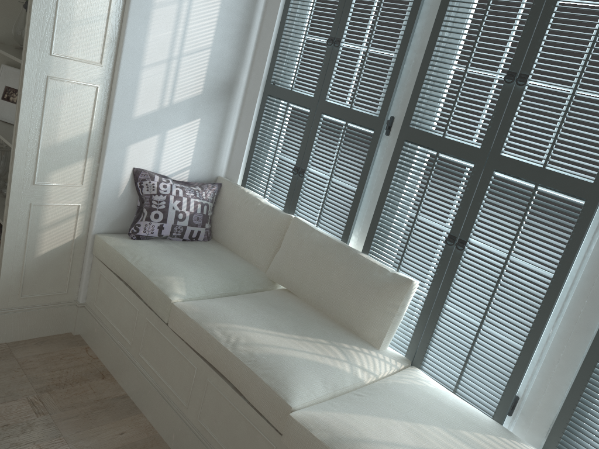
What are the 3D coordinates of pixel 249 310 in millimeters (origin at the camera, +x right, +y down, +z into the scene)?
(-221, 378, 2289)

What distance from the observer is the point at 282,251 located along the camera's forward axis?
105 inches

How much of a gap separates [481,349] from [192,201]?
1.66m

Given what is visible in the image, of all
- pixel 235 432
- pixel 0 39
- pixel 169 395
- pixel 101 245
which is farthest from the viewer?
pixel 0 39

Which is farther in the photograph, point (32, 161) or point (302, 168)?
point (302, 168)

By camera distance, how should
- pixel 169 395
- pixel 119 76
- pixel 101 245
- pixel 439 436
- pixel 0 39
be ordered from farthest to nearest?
pixel 0 39 > pixel 101 245 > pixel 119 76 > pixel 169 395 > pixel 439 436

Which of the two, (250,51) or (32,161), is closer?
(32,161)

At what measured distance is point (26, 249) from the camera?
2.55 m

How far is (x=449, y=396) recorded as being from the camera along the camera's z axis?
80.4 inches

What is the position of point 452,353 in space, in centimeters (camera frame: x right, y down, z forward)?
(64, 54, 215)

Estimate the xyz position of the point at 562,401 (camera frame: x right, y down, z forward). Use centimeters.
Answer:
(97, 66, 192)

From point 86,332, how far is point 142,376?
0.60 m

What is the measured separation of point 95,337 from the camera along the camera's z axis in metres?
2.76

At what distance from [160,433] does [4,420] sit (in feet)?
2.11

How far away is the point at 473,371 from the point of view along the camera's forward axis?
2.09 meters

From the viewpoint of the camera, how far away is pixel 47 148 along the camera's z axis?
2.45 metres

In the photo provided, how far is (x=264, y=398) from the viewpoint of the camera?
1.84m

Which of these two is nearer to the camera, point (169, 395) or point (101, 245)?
point (169, 395)

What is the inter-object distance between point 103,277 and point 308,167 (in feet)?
4.00

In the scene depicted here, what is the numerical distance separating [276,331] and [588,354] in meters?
1.15

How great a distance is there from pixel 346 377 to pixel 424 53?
139cm

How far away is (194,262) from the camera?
262 cm

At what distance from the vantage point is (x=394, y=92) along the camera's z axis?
234 centimetres
